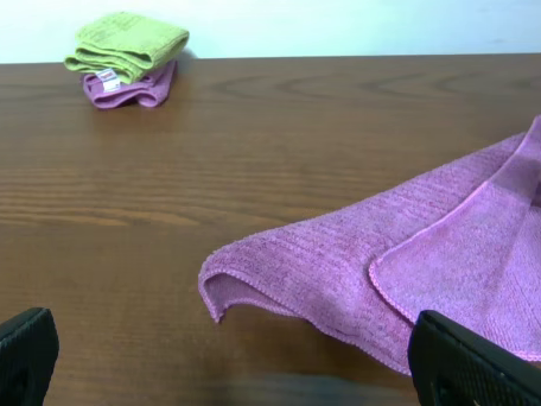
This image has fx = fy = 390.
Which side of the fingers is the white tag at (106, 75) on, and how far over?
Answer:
I'd say 148 millimeters left.
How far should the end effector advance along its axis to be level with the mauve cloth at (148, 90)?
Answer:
It's 398 millimeters.
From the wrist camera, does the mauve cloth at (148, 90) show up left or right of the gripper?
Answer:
That's left.
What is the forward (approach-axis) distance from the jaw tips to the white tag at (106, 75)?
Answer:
Looks like 402 millimeters.
